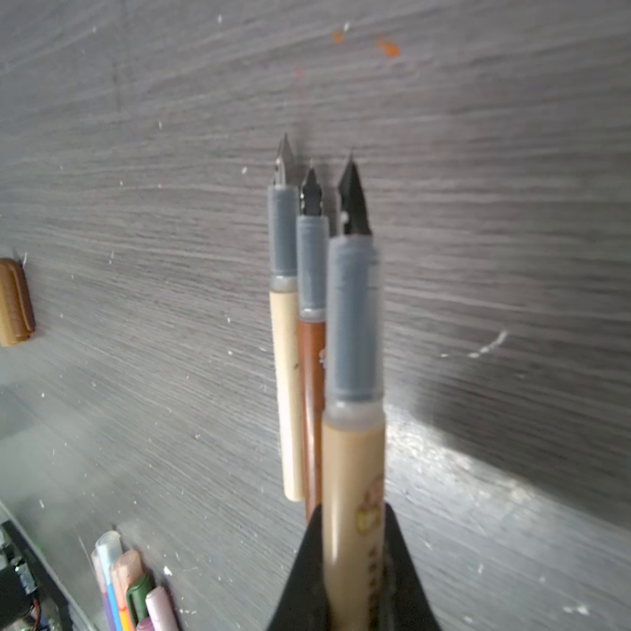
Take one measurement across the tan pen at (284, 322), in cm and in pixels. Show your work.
Actual size ≈ 12.6 cm
Edge pixels: (282, 138), (287, 498)
Apparent size = √((287 - 282)² + (498 - 138)²) = 360 px
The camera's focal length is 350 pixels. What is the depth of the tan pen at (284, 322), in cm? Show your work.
Depth = focal length × actual size / apparent size = 350 × 12.6 / 360 = 12.2 cm
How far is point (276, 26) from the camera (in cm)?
11.4
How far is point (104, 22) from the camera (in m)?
0.163
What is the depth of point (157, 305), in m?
0.185
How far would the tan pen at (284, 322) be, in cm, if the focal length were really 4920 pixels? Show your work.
Depth = focal length × actual size / apparent size = 4920 × 12.6 / 360 = 172.2 cm
